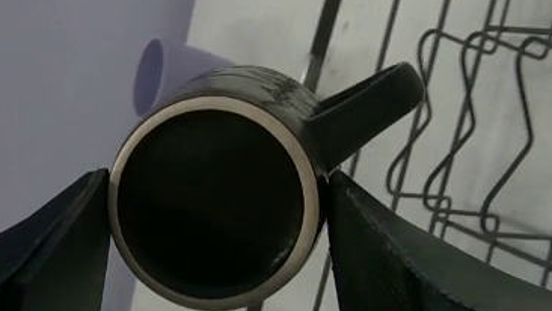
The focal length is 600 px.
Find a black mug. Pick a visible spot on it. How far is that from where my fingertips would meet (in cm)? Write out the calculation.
Where the fingertips would meet: at (217, 170), depth ~ 14.9 cm
Black mug: at (219, 172), depth ~ 13.4 cm
Ahead = object depth - fingertip depth = 13.4 - 14.9 = -1.5 cm
Right of the fingertips ~ 0.1 cm
Down from the fingertips ~ -0.1 cm
Total distance = sqrt(ahead**2 + right**2 + down**2) = sqrt((-1.5)**2 + 0.1**2 + (-0.1)**2) = 1.5 cm
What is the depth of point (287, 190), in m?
0.133
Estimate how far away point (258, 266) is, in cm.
13.4
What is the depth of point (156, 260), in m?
0.137
